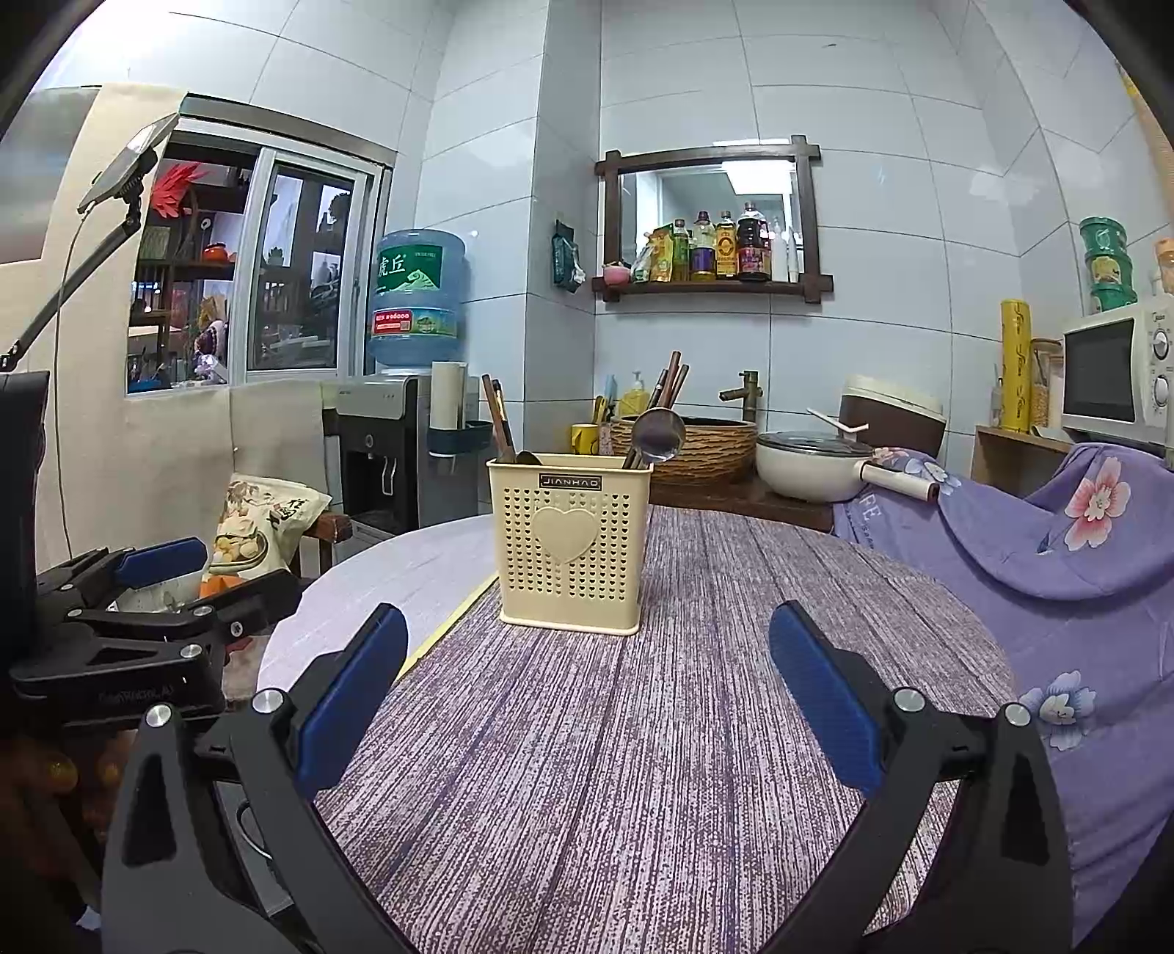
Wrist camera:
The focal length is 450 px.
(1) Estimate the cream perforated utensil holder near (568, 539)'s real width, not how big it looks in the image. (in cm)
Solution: 13.3 cm
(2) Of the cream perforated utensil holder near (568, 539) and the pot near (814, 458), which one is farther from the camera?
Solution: The pot
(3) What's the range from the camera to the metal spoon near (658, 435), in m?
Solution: 0.384 m
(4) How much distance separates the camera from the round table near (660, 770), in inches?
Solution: 9.1 in
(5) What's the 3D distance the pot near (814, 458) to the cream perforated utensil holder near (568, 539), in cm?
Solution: 65.9 cm
